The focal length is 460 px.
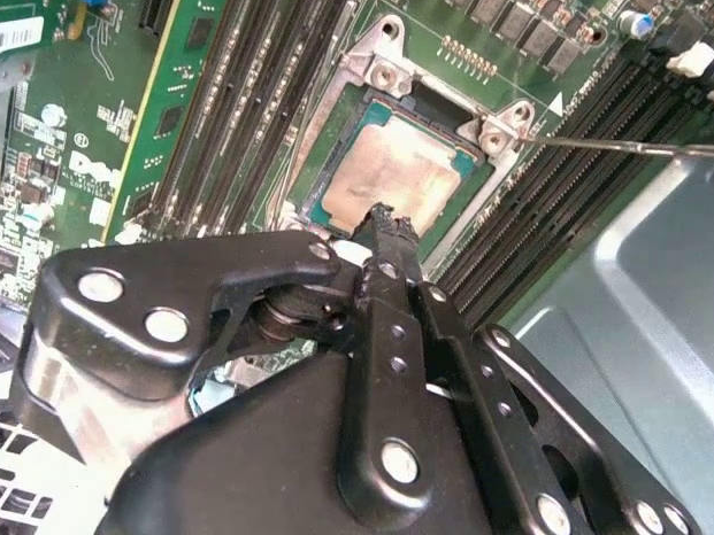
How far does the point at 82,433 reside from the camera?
0.063 m

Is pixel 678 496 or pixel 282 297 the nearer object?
pixel 282 297

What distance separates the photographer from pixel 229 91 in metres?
0.157

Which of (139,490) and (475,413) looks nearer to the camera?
(139,490)

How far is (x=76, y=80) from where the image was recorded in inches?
6.17

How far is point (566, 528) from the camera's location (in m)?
0.065

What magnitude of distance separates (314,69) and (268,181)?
46 millimetres

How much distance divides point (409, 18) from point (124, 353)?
135 mm

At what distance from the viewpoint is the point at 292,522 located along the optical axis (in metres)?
0.054

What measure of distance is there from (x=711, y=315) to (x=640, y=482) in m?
0.086

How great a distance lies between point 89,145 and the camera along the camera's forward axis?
0.557 feet

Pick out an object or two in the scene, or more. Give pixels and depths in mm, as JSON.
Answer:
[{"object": "cpu", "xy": [389, 171], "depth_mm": 168}, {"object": "thin lever", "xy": [630, 146], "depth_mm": 122}]

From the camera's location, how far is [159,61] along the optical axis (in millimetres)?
122

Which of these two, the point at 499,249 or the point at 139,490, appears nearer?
the point at 139,490

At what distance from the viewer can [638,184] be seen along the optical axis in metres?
0.181

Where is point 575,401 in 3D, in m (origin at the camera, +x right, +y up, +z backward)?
(0.051, -0.031, -0.106)

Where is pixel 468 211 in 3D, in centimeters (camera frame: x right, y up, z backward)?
(4.5, 2.3, -18.6)

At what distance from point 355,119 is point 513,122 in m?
0.057
